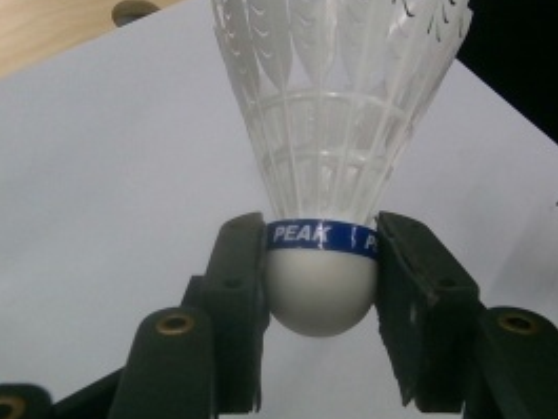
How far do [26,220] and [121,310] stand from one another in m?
0.089

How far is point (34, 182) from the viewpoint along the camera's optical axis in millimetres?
315

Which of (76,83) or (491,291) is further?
(491,291)

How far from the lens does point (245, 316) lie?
0.075 m

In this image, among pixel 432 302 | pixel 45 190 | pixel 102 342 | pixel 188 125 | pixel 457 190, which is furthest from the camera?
pixel 457 190

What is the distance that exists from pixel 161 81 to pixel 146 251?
155 millimetres

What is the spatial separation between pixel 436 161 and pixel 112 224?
0.975 feet

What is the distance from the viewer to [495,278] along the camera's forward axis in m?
0.392

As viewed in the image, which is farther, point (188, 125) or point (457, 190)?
point (457, 190)

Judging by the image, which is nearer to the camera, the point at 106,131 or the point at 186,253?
the point at 186,253

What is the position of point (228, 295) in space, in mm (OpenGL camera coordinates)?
(-8, -14, -75)

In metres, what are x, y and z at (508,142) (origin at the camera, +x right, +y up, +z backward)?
(0.239, 0.070, -0.477)

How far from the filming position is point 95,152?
13.32 inches

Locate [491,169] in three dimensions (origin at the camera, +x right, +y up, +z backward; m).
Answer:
(0.209, 0.039, -0.451)

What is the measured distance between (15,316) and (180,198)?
132 mm

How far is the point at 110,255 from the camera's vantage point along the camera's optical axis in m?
0.307

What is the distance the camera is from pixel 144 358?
0.205ft

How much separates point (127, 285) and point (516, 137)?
0.415m

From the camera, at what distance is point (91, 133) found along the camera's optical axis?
0.345m

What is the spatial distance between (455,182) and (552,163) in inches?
5.28

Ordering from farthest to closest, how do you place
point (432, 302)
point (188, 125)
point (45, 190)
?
1. point (188, 125)
2. point (45, 190)
3. point (432, 302)

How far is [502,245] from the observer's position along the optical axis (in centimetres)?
41.1

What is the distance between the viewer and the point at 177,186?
34.6cm
